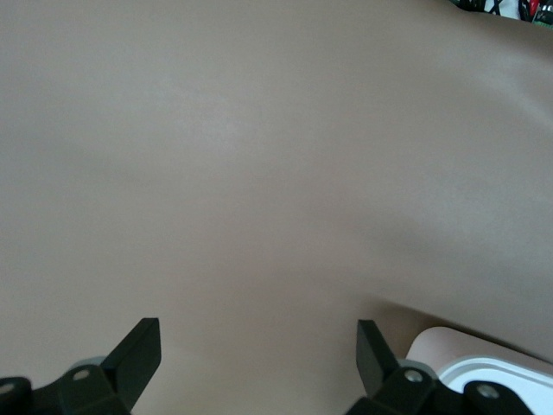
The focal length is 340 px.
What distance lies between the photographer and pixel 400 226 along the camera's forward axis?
0.535 metres

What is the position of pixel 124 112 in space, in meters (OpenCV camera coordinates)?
(-0.247, -0.158, 0.533)

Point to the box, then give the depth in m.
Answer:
[487, 367], 0.396 m

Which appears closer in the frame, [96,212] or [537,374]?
[537,374]

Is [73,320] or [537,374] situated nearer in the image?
[537,374]

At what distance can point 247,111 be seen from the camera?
0.523 meters

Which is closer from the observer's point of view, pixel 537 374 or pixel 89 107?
pixel 537 374

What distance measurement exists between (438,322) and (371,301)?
118mm

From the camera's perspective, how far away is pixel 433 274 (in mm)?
542

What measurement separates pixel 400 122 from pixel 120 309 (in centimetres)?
55.9

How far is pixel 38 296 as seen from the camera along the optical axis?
0.584m

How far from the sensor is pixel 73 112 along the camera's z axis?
53.8 cm

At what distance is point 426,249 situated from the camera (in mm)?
537

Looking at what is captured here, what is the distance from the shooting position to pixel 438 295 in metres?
0.546

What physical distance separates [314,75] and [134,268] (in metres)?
0.432

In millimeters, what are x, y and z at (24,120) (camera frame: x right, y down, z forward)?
(-417, -148, 543)

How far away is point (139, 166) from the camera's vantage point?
544 millimetres

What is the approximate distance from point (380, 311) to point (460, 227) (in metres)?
0.187
